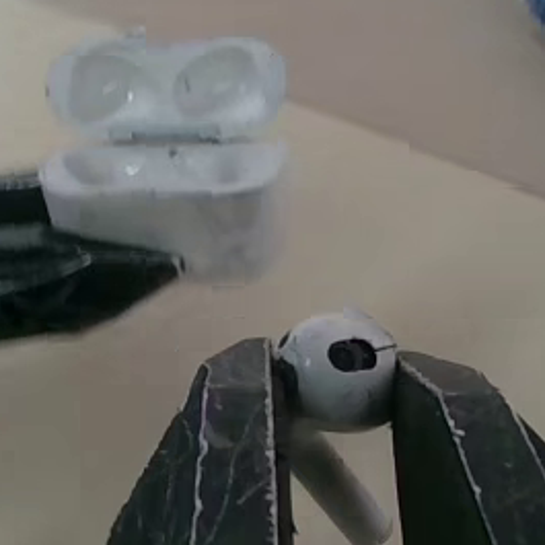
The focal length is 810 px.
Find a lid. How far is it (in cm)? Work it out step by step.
Position in the image: (124, 89)
Edge pixels: (48, 87), (284, 87)
Size in pixels = 284 − 48 = 236 px
Real size ≈ 5.1 cm
Depth = focal length × real size / size in pixels = 810 × 5.1 / 236 = 17.5 cm
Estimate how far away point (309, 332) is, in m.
0.096
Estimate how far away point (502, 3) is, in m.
0.453
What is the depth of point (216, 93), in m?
0.177
